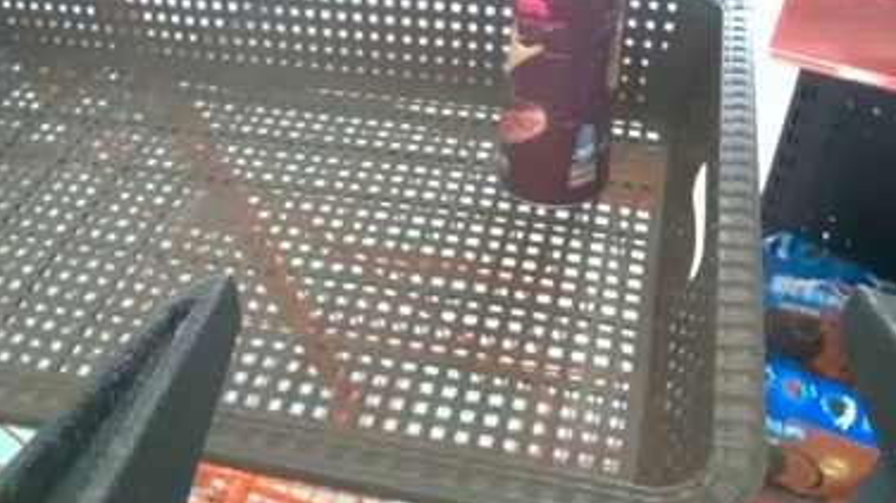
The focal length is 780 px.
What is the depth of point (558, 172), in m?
0.408
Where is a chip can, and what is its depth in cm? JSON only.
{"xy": [563, 58], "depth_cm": 35.7}
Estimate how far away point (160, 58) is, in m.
0.531
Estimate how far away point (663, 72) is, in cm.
46.8
